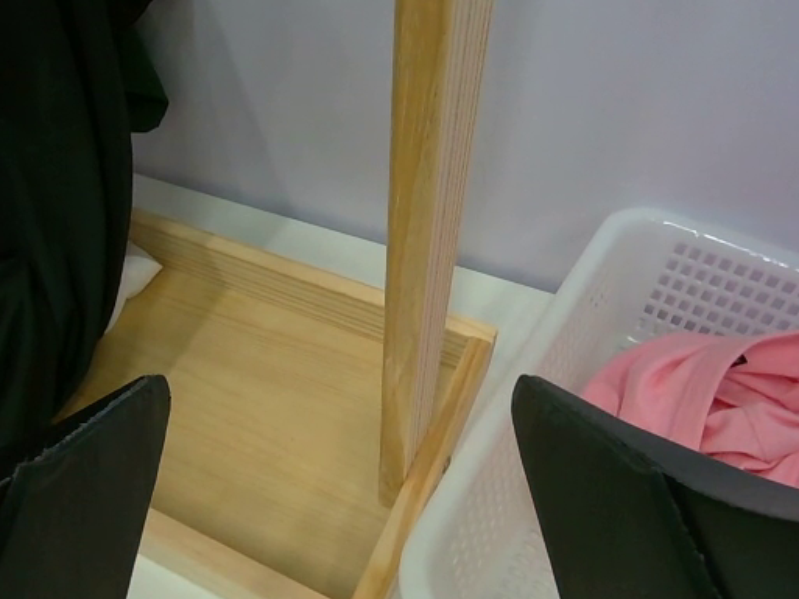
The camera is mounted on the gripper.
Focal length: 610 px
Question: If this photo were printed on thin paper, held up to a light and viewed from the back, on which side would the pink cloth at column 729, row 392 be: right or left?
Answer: Left.

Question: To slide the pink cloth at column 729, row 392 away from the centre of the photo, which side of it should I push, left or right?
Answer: Left.

